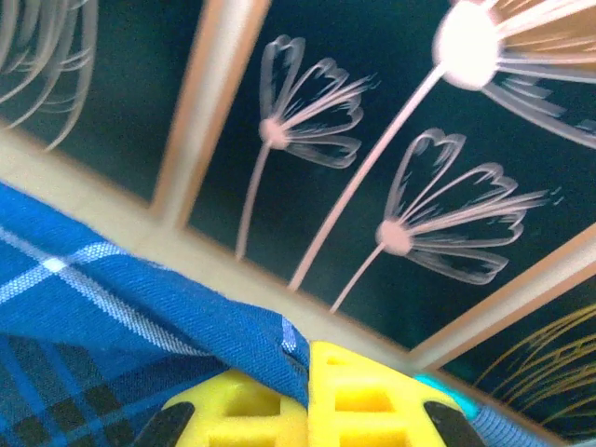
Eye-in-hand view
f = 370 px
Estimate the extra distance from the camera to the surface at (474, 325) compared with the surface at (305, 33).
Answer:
Depth difference is 12.4 centimeters.
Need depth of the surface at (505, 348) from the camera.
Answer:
40.1 centimeters, roughly.
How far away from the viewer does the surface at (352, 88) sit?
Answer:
28.3 centimeters.
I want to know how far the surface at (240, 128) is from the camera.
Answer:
Roughly 33.0 centimeters from the viewpoint.
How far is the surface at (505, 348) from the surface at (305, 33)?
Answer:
I get 37.8 centimeters.
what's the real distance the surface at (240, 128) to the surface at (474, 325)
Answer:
Approximately 31.6 centimeters.
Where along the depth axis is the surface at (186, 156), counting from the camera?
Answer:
36.4 centimeters.
